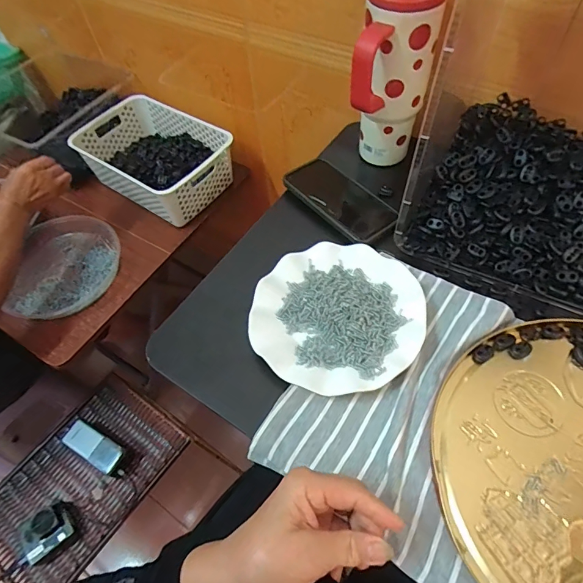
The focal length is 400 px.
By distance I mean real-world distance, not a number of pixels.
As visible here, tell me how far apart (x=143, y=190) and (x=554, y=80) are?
678 millimetres

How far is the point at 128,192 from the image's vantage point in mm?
824

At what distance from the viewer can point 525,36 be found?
17.49 inches

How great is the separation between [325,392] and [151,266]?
526mm

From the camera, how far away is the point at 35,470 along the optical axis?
81.8cm

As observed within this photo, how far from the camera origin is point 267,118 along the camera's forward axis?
2.616 feet

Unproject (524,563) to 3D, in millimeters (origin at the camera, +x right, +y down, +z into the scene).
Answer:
(185, 217, 322)

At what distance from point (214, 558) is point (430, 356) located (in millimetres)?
272

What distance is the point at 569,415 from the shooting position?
1.246ft

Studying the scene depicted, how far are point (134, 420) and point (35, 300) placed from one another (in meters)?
0.311

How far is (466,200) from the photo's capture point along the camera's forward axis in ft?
1.542

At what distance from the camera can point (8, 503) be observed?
0.788 meters

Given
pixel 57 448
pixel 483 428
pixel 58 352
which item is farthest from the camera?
pixel 57 448

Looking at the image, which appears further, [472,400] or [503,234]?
[503,234]

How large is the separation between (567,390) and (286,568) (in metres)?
0.312

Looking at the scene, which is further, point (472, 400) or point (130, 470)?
point (130, 470)

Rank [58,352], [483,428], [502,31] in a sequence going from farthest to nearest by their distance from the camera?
[58,352], [502,31], [483,428]

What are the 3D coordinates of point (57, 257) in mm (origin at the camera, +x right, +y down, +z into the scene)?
(-471, -68, 811)

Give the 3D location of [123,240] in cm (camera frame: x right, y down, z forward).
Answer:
(-34.0, -10.3, 81.6)

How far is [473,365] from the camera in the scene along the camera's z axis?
41.5 centimetres

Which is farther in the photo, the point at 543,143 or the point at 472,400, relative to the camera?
the point at 543,143

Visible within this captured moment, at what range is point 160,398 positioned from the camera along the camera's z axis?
1132 mm

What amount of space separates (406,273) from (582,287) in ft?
0.611
